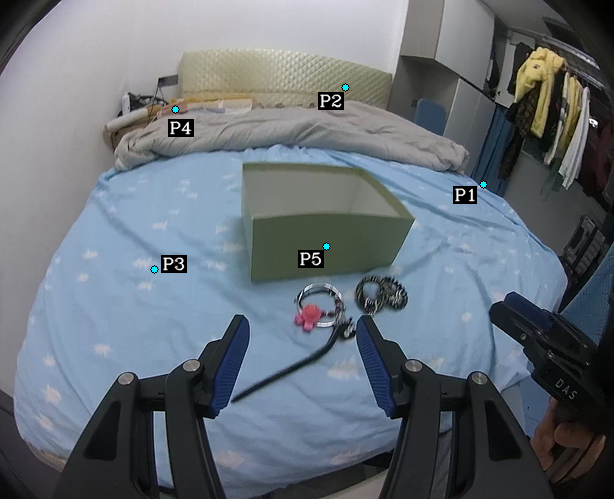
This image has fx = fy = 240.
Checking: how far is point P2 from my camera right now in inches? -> Approx. 61.7 in.
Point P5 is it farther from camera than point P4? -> No.
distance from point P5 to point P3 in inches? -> Approx. 10.5 in.
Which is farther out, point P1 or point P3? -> Point P1.
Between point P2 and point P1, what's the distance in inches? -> Approx. 69.7 in.
